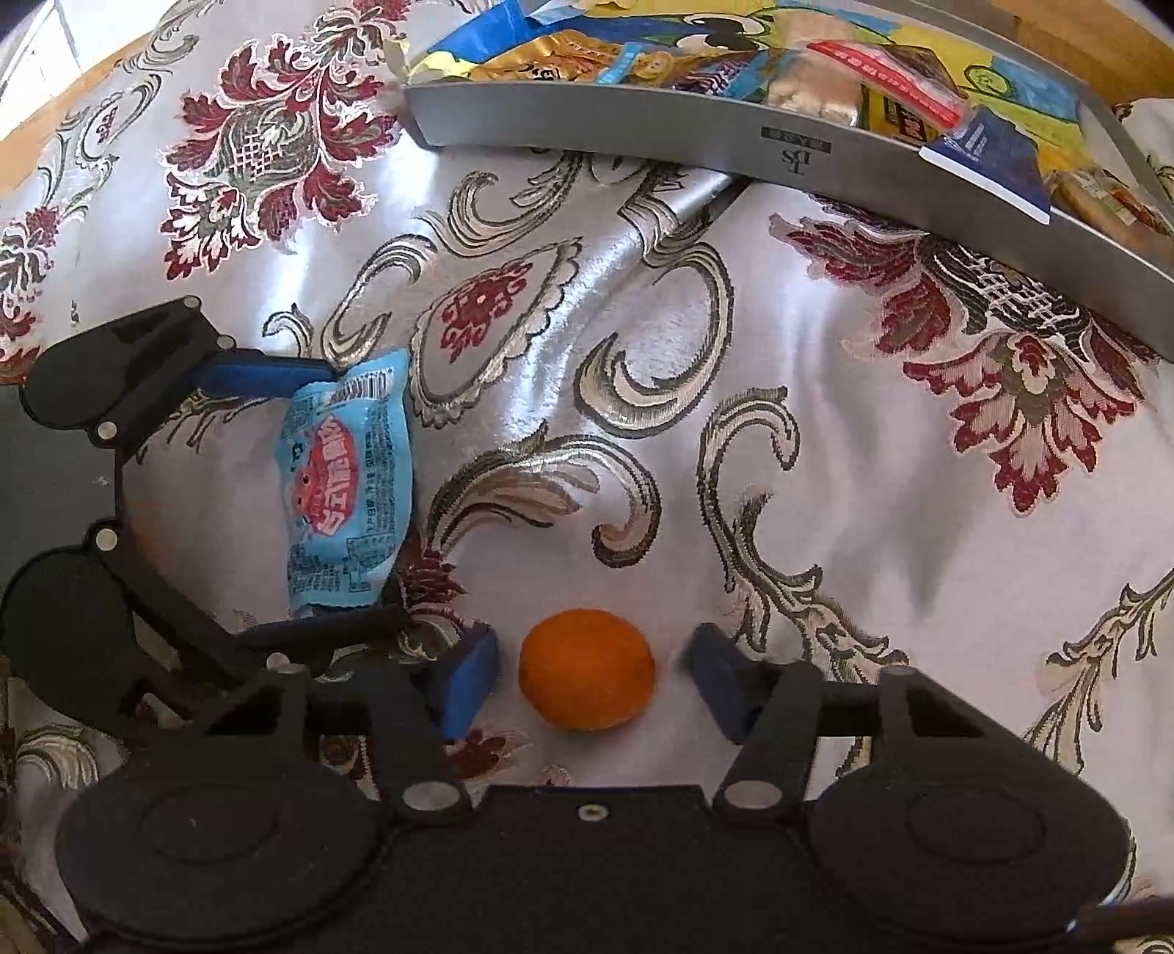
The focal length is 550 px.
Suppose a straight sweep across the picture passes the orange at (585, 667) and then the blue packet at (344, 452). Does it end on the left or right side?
Left
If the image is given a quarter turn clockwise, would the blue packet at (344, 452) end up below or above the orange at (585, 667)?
Above
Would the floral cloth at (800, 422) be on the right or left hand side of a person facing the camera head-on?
Left
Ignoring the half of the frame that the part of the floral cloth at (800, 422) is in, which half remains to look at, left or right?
Left
